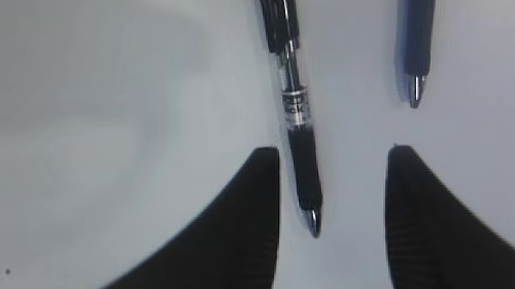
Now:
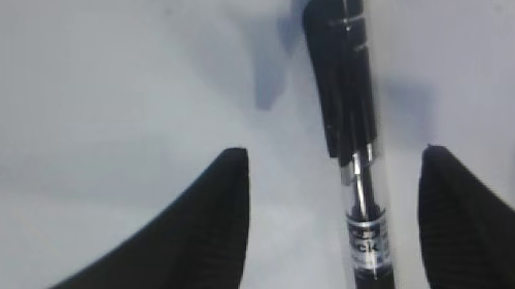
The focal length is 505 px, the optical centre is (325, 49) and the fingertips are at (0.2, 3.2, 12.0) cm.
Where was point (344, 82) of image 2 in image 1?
out of view
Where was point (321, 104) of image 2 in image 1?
[263, 12]
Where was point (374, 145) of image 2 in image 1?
[298, 40]
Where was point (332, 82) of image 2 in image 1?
out of view
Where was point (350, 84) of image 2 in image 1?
out of view
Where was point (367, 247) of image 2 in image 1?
[296, 109]
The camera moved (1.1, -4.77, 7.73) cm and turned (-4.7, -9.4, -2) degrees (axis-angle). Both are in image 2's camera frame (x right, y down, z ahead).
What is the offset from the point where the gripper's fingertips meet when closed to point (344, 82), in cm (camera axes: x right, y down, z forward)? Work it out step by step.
Match in image 1: out of view, so can't triangulate
Depth by eye ≈ 13.0 cm
Right of the camera = (x − centre x) × depth ÷ focal length = (344 − 325) × 13.0 ÷ 505 = 0.5 cm
Down from the camera = (y − centre y) × depth ÷ focal length = (82 − 49) × 13.0 ÷ 505 = 0.8 cm
Offset = (right, down, depth) − fingertips = (0.5, 0.8, 13.0) − (0.2, 3.2, 12.0) = (0.3, -2.4, 1.0) cm
Between the fingers? no
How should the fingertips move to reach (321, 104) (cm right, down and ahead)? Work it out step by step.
Match in image 1: (263, 12)
Lens distortion: small
With the camera's turn undone = (263, 12) rotated by (4.7, 9.4, 2) degrees = (348, -30)
Shift in y = -30 − 104 = -134 px
Pixels from centre = -30 − 49 = -79 px
Depth = (focal length × move down − pixels from centre × move ahead) ÷ shift = (505 × (-4.77) − (-79) × 7.73) ÷ (-134) = (-2408.85 − (-610.67)) ÷ (-134) = -1798.18 ÷ (-134) = 13.4 cm
Right of the camera = (x − centre x) × depth ÷ focal length = (321 − 325) × 13.4 ÷ 505 = -0.1 cm
Down from the camera = (y − centre y) × depth ÷ focal length = (104 − 49) × 13.4 ÷ 505 = 1.5 cm
Offset = (right, down, depth) − fingertips = (-0.1, 1.5, 13.4) − (0.2, 3.2, 12.0) = (-0.3, -1.7, 1.4) cm
Between the fingers? no
